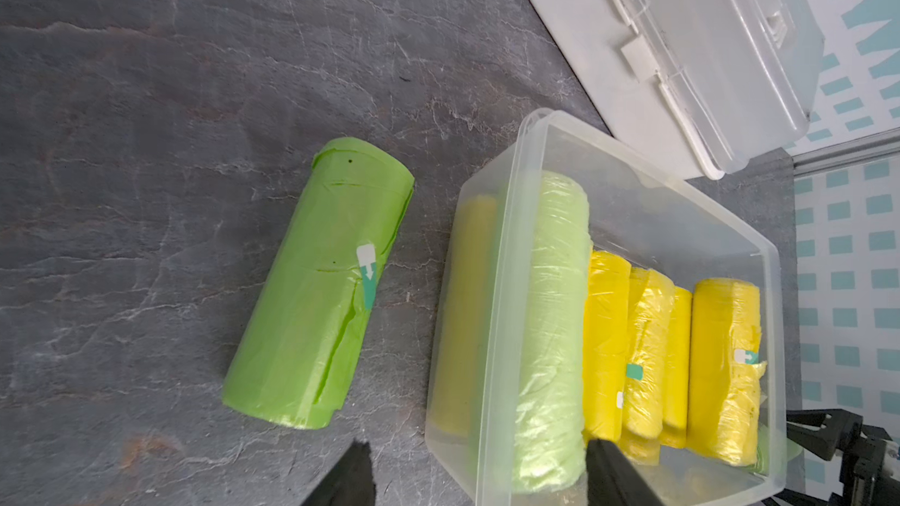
Between the green roll at pixel <294, 362> and the storage box at pixel <657, 222>, the object deeper in the scene is the storage box.
The green roll at pixel <294, 362> is roughly 0.047 metres across.
The depth of the slim yellow roll at pixel <726, 369> is 0.296 metres.
